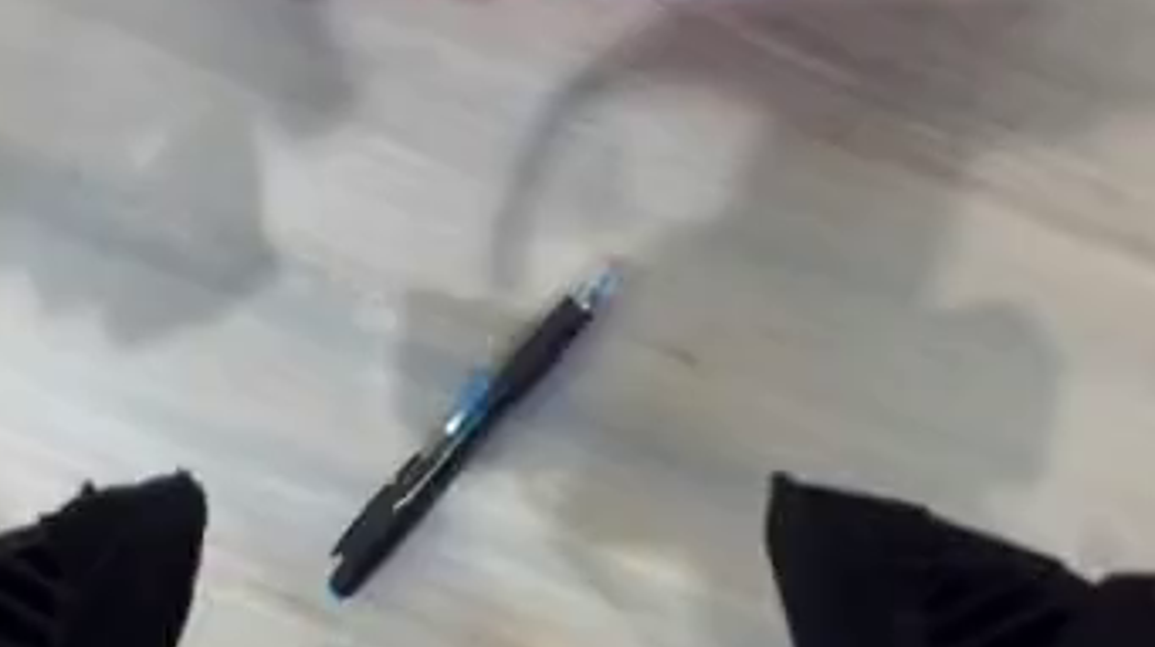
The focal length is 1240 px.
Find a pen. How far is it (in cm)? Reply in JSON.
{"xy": [469, 431], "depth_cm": 39.3}
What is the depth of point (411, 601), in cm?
42.0
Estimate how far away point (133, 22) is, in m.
0.383
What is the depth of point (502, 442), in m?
0.399
